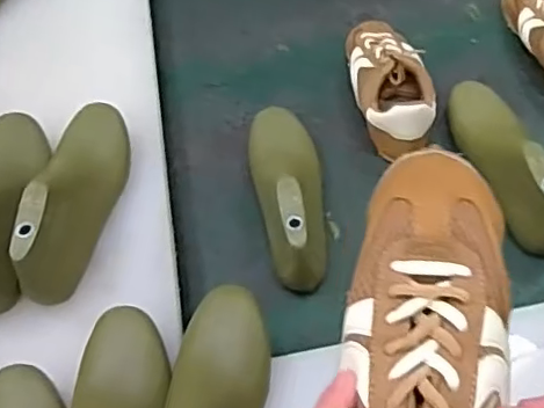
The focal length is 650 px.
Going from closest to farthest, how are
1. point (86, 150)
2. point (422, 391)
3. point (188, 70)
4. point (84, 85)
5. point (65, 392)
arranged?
point (422, 391), point (65, 392), point (86, 150), point (84, 85), point (188, 70)

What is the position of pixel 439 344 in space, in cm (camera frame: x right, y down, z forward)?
(7.4, 6.2, 28.6)

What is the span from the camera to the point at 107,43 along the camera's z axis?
84.0cm

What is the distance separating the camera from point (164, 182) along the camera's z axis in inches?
27.56

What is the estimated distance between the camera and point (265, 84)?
0.838 metres

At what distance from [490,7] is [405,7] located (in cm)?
11.4

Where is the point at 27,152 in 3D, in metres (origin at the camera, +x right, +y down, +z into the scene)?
(-0.258, -0.055, 0.706)

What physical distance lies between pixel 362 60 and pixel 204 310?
1.249ft

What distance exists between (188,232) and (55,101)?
0.212 m

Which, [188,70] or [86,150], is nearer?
[86,150]

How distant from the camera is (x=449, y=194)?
0.315 metres

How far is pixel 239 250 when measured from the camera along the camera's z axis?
693 mm

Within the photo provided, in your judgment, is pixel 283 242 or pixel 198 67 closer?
pixel 283 242

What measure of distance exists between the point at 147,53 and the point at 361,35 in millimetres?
273

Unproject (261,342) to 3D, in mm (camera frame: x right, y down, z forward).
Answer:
(-8, 117, 550)

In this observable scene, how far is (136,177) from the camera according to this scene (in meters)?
0.690

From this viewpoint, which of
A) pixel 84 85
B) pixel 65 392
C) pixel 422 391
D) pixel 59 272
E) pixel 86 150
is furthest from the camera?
pixel 84 85

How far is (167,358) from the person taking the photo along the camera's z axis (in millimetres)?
559

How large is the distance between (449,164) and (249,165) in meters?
0.409

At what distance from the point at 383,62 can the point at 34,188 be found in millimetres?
406

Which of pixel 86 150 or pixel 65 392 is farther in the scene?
pixel 86 150

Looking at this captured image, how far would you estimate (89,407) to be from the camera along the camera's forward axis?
522 millimetres

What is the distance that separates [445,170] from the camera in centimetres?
32.3
